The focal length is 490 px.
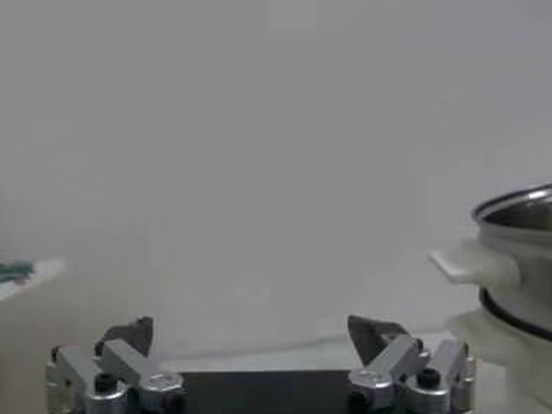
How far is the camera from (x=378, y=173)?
74.9 centimetres

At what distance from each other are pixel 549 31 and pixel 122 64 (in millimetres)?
624

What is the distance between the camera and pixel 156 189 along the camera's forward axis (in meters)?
0.772

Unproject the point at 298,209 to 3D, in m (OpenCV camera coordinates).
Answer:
(0.032, 0.003, 0.762)

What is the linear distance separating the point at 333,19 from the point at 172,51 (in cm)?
25.0

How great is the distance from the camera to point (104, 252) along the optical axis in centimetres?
78.5

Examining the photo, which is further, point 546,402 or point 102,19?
point 102,19

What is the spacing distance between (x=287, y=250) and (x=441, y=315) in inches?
9.86

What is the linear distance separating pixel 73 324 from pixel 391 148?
59.3cm

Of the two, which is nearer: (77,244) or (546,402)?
(546,402)

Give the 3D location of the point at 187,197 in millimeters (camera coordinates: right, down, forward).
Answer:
(-143, -16, 771)

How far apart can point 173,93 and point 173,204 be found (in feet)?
0.577

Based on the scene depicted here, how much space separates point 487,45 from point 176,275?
0.576 m

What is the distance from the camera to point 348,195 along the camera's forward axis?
75.5 centimetres

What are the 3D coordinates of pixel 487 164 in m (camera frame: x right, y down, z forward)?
(0.303, -0.061, 0.734)

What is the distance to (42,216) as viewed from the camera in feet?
2.583

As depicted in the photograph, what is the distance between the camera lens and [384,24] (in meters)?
0.728

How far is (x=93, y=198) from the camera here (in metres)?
0.780

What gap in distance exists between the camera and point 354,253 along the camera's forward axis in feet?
2.499

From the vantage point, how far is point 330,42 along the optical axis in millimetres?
736
